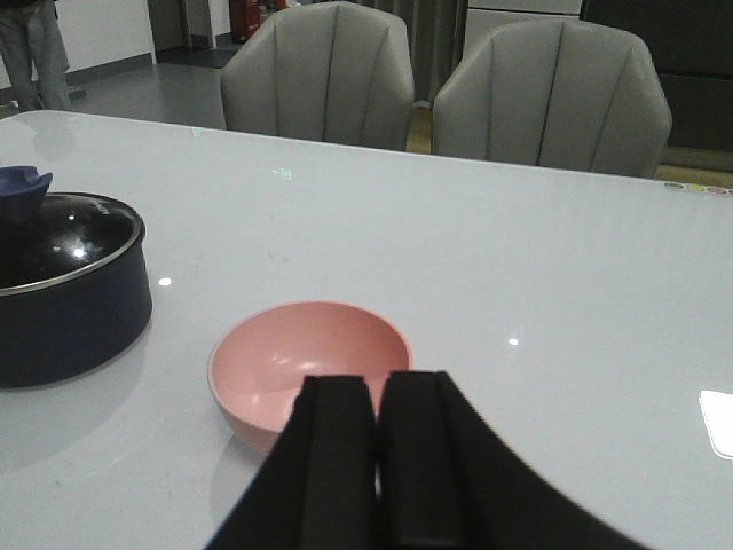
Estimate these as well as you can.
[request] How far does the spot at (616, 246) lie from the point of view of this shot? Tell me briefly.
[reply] The spot at (616, 246) sits about 26.3 inches away.
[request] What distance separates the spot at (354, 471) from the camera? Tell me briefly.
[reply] Its depth is about 3.2 inches.
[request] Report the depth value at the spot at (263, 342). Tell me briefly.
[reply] Estimated at 16.7 inches.
